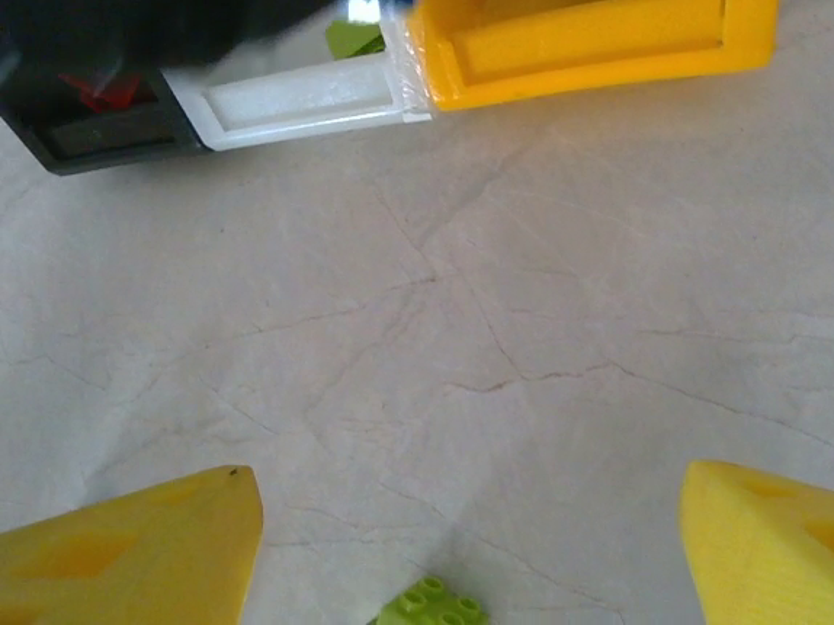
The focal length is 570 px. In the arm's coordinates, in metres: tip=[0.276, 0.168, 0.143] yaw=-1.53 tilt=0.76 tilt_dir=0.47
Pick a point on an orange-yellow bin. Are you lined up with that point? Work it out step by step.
Orange-yellow bin: pixel (512, 22)
Where the gripper would land if lowered straight down: (597, 441)
Gap right in the picture ≈ -0.013 m
Gap up in the picture ≈ 0.146 m
Picture right, in the arm's axes = (cos(yaw), sin(yaw)) = (cos(-1.53), sin(-1.53)) = (0.041, -0.999)
Picture up, in the arm's axes = (-sin(yaw), cos(yaw)) = (0.999, 0.041)
Move = gap right × picture right + gap up × picture up = -0.013 × (0.041, -0.999) + 0.146 × (0.999, 0.041) = (0.145, 0.019) m
Goal = tip + move = (0.276, 0.168) + (0.145, 0.019) = (0.421, 0.187) m
Distance to move = √(0.145² + 0.019²) = 0.146 m
Lined up (within 0.02 m)? 0.146 ≥ 0.02, so no
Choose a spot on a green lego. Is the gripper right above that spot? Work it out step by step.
Green lego: pixel (430, 596)
Where the gripper would land if lowered straight down: (597, 441)
Gap right in the picture ≈ -0.064 m
Gap up in the picture ≈ -0.057 m
Picture right, in the arm's axes = (cos(yaw), sin(yaw)) = (cos(-1.53), sin(-1.53)) = (0.041, -0.999)
Picture up, in the arm's axes = (-sin(yaw), cos(yaw)) = (0.999, 0.041)
Move = gap right × picture right + gap up × picture up = -0.064 × (0.041, -0.999) + (-0.057) × (0.999, 0.041) = (-0.060, 0.062) m
Goal = tip + move = (0.276, 0.168) + (-0.060, 0.062) = (0.216, 0.230) m
Distance to move = √((-0.060)² + 0.062²) = 0.086 m
Lined up (within 0.02 m)? 0.086 ≥ 0.02, so no
